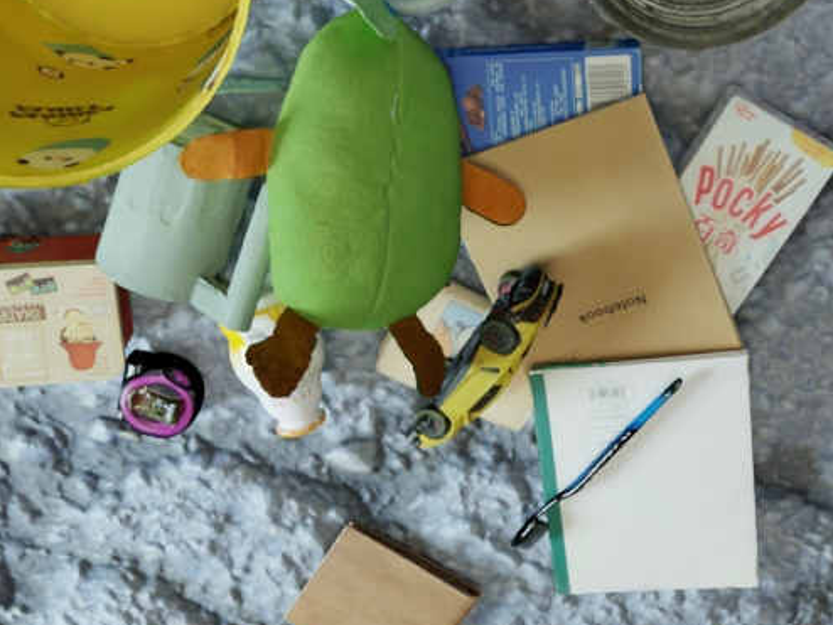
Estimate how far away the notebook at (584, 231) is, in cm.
102.2
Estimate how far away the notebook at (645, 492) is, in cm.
108.9
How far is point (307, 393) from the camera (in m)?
1.013
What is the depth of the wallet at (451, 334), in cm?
106.9
